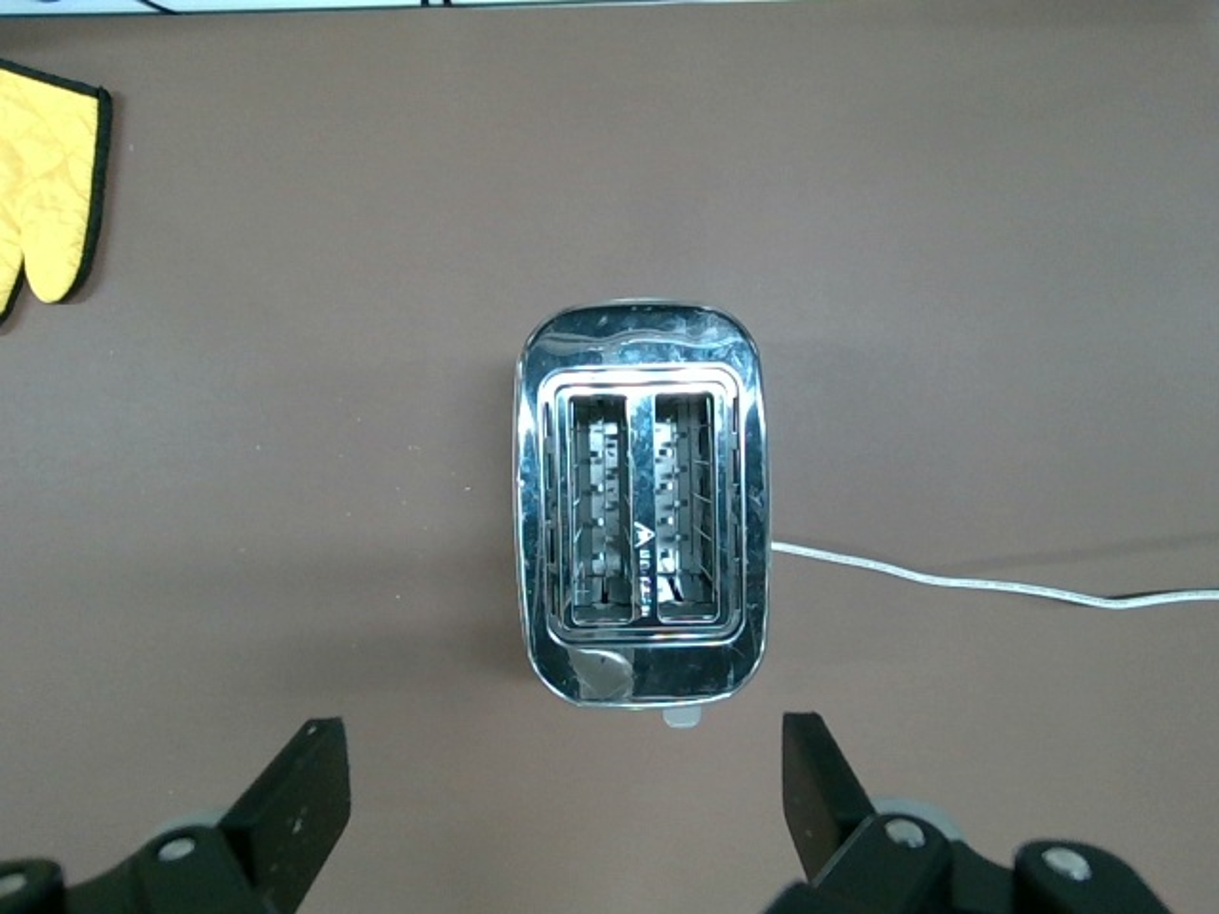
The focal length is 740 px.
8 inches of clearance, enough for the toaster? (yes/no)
Yes.
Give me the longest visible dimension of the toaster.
Approx. 10 inches.
